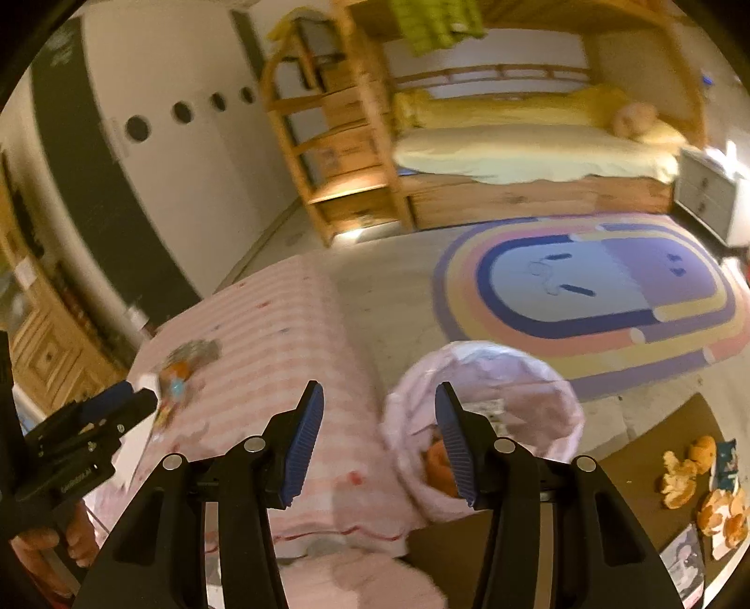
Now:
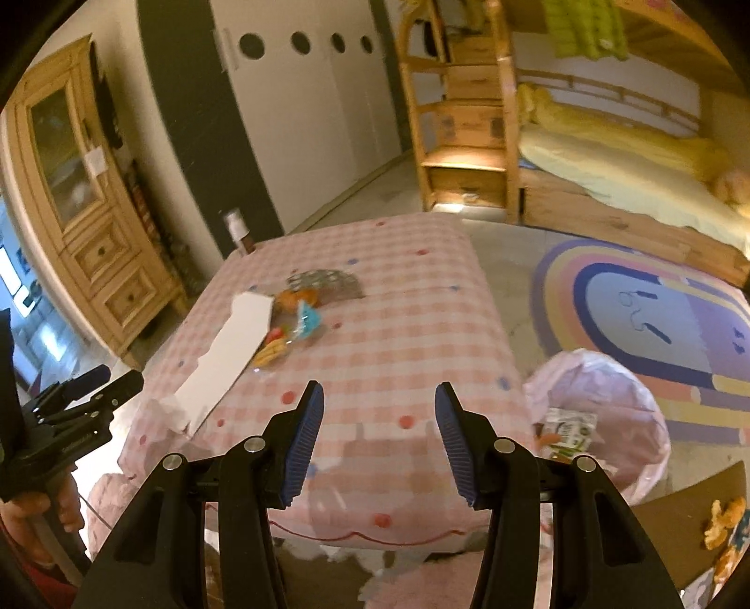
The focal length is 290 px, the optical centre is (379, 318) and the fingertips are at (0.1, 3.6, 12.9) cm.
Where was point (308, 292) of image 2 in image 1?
[179, 365]
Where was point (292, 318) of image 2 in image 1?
[170, 389]
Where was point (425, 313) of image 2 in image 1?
[259, 360]
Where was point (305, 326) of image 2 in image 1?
[177, 394]
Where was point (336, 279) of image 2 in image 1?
[197, 349]
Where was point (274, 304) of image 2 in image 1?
[160, 380]
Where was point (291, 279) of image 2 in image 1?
[168, 357]
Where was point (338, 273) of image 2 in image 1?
[200, 342]
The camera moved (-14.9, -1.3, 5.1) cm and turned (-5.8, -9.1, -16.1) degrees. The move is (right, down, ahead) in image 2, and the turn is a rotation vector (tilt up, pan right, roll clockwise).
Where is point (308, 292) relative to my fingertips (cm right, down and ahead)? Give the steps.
Same point in image 1: (179, 365)
Lens distortion: too large to triangulate
Depth by eye ≈ 33.3 cm
Right of the camera = (x - centre x) · depth / focal length = (308 - 379) · 33.3 / 290 = -8.2 cm
Down from the camera = (y - centre y) · depth / focal length = (292 - 318) · 33.3 / 290 = -3.0 cm
Offset = (right, down, depth) - fingertips = (-8.2, -3.0, 33.3) - (0.1, 3.6, 12.9) = (-8.3, -6.6, 20.4) cm
Between the fingers? no
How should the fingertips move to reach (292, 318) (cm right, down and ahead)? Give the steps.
Same point in image 1: (170, 389)
Lens distortion: too large to triangulate
Depth by eye ≈ 31.4 cm
Right of the camera ≈ -9.7 cm
Down from the camera ≈ 0.0 cm
Offset = (right, down, depth) - fingertips = (-9.7, 0.0, 31.4) - (0.1, 3.6, 12.9) = (-9.8, -3.6, 18.5) cm
Between the fingers? no
